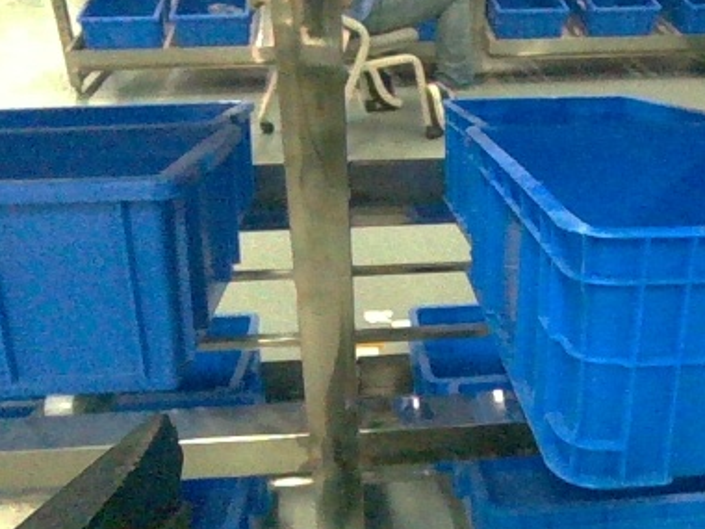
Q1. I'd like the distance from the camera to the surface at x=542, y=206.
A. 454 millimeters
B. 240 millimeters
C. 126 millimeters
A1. A

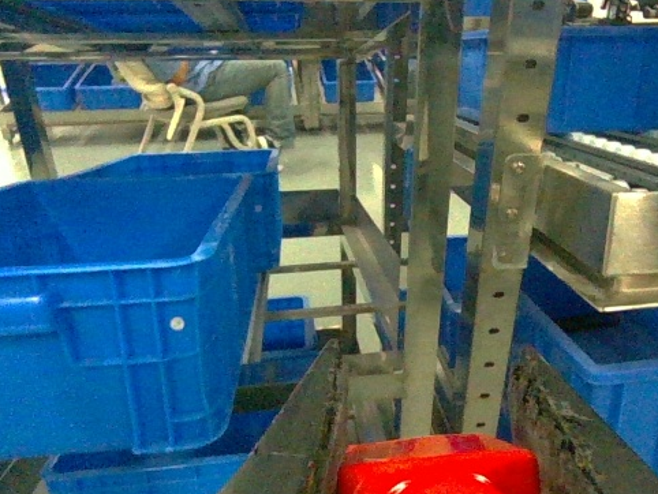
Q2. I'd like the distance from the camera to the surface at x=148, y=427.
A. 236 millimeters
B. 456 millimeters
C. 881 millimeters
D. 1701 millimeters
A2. B

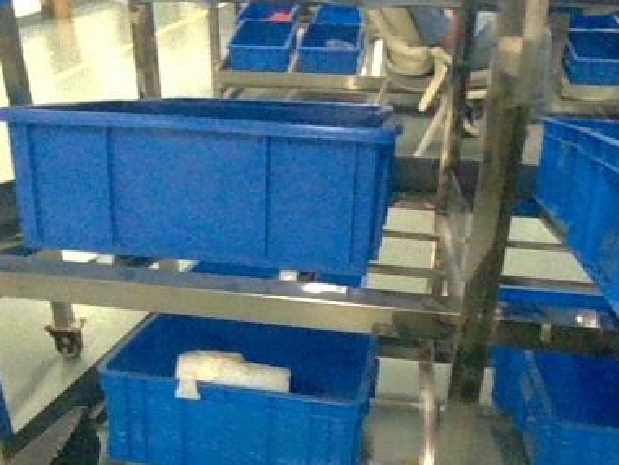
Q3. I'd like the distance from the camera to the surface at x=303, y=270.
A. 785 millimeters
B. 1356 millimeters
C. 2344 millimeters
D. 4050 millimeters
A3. A

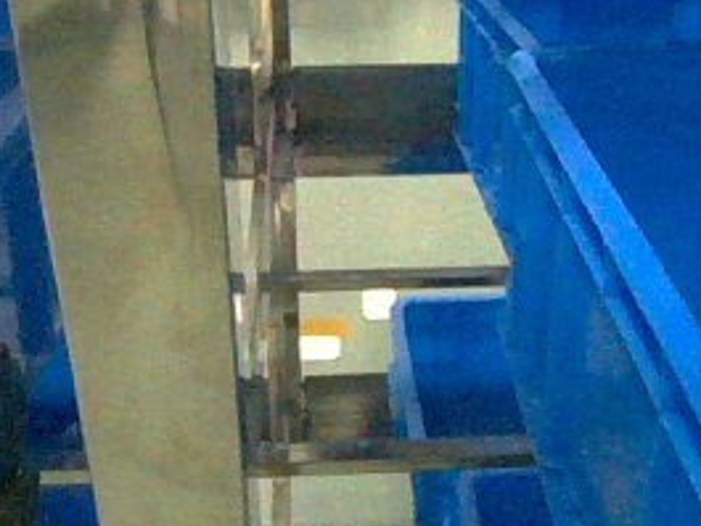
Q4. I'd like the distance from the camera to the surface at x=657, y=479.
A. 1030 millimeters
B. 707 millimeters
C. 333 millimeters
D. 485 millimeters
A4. C

